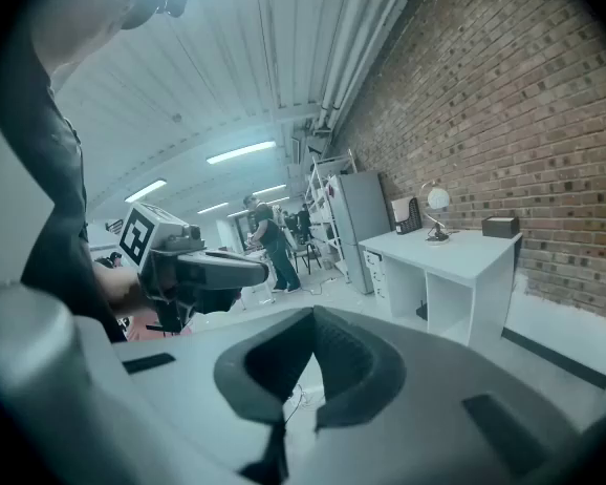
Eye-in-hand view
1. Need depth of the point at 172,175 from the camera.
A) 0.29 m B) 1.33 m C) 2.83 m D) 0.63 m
C
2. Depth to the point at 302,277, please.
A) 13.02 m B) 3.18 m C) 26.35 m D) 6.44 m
B
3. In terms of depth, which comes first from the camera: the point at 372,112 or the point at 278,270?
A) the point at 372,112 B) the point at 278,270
A
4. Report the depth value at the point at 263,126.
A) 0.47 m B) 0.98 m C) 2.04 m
C
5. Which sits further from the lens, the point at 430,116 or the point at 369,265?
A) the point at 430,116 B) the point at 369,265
B
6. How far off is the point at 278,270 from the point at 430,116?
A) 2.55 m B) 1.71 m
A
